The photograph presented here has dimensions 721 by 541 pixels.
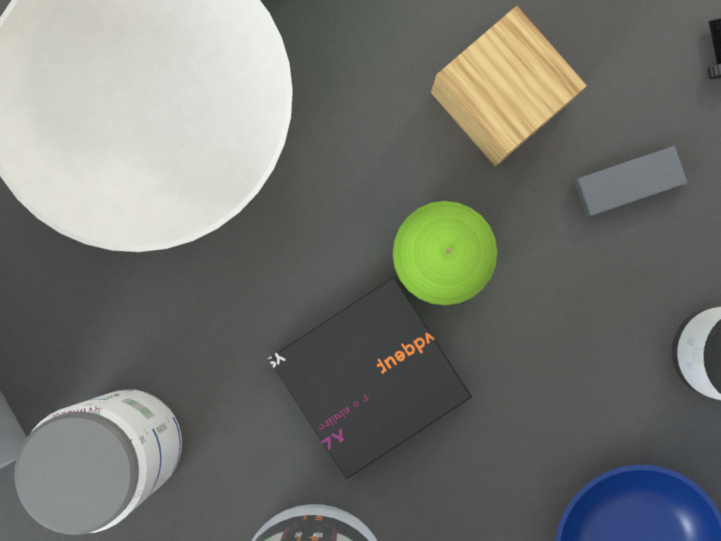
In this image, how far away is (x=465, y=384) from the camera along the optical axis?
0.774 meters

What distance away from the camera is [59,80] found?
0.765 meters

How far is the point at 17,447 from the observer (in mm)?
745

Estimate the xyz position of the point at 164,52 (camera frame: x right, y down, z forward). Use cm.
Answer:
(-11.9, -13.3, 77.5)

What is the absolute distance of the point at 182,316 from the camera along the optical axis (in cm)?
77.5

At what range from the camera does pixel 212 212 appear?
2.431ft

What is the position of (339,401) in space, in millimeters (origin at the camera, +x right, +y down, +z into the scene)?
(-12, 77, 746)

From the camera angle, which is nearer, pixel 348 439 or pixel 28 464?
pixel 28 464

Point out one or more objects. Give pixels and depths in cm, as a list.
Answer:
- jar (96, 461): 62.3 cm
- block (506, 86): 71.8 cm

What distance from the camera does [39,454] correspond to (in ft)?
2.046

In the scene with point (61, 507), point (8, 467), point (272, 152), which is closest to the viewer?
point (61, 507)

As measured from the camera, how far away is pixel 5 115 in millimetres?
733

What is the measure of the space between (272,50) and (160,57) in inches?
3.36

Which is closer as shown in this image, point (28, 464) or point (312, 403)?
point (28, 464)

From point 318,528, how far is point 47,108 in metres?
0.296

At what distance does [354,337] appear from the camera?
29.42 inches

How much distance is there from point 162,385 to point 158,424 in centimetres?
6.7

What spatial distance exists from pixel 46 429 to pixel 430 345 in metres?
0.233
